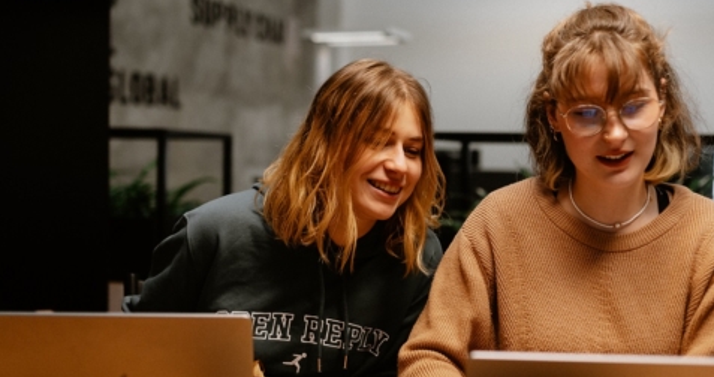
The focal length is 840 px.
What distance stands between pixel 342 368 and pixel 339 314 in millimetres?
102

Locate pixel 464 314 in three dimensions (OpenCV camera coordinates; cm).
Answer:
(19, 22, 145)

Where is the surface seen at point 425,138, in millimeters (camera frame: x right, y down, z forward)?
(135, -98, 1638)

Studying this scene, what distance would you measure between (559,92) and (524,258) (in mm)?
315

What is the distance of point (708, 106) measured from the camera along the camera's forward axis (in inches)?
248

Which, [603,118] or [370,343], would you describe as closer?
[603,118]

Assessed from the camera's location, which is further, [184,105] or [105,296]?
[184,105]

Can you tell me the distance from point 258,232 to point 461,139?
176 centimetres

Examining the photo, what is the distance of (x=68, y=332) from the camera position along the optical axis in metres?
1.07

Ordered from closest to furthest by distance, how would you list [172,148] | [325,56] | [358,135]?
[358,135]
[172,148]
[325,56]

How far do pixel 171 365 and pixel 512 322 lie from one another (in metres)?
0.65

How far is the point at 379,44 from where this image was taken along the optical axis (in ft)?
23.3

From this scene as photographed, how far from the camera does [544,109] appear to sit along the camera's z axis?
154cm

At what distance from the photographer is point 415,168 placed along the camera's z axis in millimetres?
1590

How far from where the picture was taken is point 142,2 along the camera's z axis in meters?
4.94

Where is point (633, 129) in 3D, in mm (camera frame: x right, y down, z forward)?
(449, -96, 1338)

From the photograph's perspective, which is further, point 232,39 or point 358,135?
point 232,39

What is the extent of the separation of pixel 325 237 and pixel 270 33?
16.5 ft

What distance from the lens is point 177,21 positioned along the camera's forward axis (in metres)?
5.27

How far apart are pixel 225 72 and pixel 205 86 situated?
10.4 inches

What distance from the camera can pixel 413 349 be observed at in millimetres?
1431

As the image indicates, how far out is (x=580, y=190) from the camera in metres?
1.51

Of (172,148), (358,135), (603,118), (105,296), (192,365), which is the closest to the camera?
(192,365)
